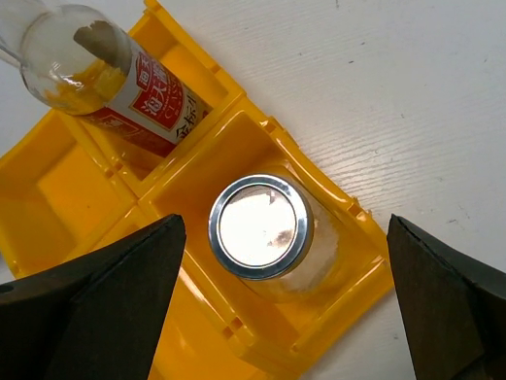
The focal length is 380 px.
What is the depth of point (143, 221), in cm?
29.3
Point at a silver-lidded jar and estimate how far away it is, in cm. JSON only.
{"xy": [272, 234], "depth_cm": 23.9}
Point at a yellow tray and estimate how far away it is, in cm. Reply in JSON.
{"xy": [73, 187], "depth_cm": 40.4}
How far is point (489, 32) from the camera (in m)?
0.343
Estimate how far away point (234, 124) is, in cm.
29.7
